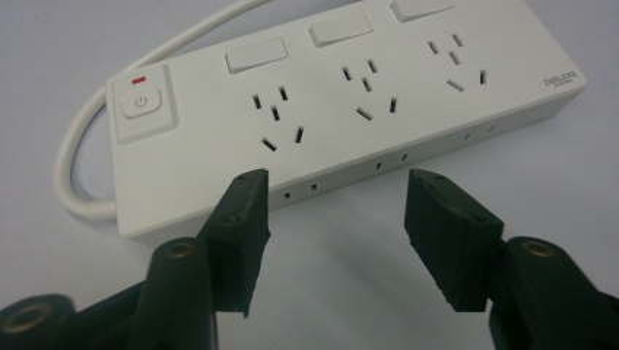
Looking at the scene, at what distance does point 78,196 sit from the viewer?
0.158m

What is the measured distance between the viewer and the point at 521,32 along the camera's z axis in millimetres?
153

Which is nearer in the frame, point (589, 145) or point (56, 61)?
point (589, 145)

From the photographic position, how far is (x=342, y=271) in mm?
136

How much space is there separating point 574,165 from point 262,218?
14.8 centimetres

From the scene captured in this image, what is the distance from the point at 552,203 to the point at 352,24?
0.413 ft

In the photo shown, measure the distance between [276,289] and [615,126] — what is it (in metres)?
0.178

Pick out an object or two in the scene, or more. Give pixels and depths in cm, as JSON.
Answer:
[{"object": "power strip", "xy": [343, 94], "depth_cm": 14.5}, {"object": "square power button", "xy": [145, 104], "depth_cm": 14.7}]

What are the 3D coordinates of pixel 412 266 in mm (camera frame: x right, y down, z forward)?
(44, 39, 135)

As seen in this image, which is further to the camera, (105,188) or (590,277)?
(105,188)

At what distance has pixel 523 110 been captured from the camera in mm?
139

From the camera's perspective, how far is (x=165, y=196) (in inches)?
5.09

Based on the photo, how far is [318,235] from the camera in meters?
0.143

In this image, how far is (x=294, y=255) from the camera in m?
0.140

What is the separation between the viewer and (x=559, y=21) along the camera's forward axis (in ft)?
0.601

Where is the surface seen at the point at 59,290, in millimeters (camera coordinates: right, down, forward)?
(-113, 52, 143)

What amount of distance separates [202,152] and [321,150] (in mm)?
52
